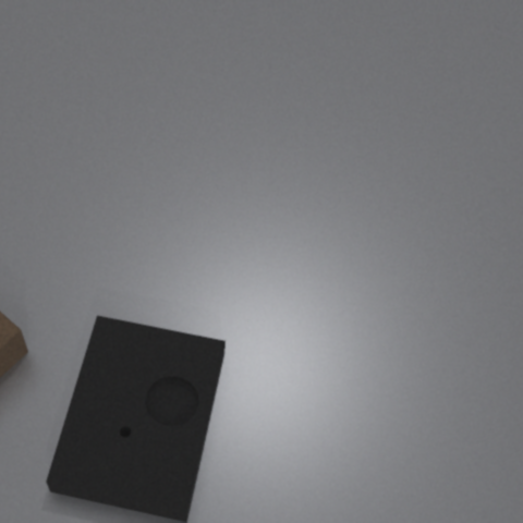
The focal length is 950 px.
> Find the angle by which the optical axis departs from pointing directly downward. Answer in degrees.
31°
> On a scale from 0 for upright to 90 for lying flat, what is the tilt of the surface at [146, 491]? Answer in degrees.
90°
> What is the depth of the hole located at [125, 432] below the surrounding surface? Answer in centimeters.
0.8 cm
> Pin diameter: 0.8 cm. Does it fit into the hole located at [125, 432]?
no
